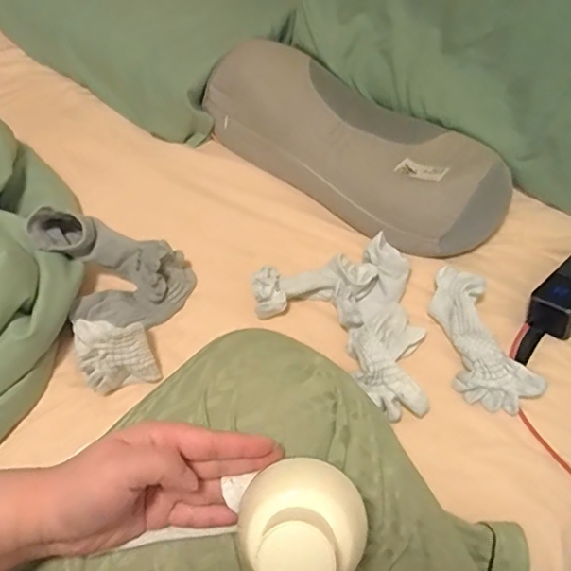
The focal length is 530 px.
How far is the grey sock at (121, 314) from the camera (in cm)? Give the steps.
Opposite edges: (101, 222), (103, 394)
True size: about 20.9 cm
Apparent size = sqrt((103 - 101)^2 + (394 - 222)^2) = 172 px
Distance from the camera = focal length * true size / apparent size = 530 * 20.9 / 172 = 64.4 cm
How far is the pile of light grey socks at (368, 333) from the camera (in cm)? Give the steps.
Opposite edges: (381, 232), (382, 410)
True size: about 21.0 cm
Apparent size = sqrt((382 - 381)^2 + (410 - 232)^2) = 178 px
Distance from the camera = focal length * true size / apparent size = 530 * 21.0 / 178 = 62.5 cm
